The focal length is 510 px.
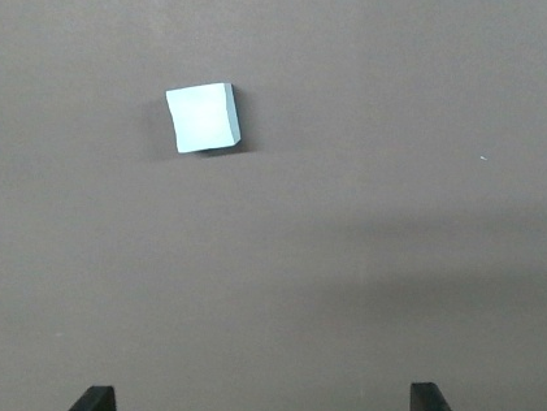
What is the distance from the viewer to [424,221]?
0.575 m

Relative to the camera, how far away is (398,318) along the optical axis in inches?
23.74

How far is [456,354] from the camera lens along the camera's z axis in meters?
0.610

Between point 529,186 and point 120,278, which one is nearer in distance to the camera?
point 529,186

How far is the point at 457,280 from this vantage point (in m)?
0.589

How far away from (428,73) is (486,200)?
159 millimetres

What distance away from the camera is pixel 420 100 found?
1.791 ft

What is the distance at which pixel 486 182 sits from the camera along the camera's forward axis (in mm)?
562

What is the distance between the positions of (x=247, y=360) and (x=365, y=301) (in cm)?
16.6

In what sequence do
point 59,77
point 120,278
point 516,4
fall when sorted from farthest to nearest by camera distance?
point 120,278 → point 59,77 → point 516,4

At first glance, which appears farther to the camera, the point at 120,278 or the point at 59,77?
the point at 120,278

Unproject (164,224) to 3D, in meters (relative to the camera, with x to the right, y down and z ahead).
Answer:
(-0.126, 0.022, 0.591)

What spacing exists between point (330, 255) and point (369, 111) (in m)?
0.171

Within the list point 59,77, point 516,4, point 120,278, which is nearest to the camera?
point 516,4

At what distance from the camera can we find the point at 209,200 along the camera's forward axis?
0.582m

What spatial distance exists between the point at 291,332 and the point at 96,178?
0.292m

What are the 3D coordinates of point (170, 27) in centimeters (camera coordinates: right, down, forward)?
(-10.8, -18.6, 54.3)

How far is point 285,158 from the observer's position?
0.567 metres

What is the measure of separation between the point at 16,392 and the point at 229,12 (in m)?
0.538

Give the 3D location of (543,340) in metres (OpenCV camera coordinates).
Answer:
(0.336, 0.167, 0.600)

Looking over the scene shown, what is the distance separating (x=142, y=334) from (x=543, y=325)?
0.496m

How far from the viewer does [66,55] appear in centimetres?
55.5
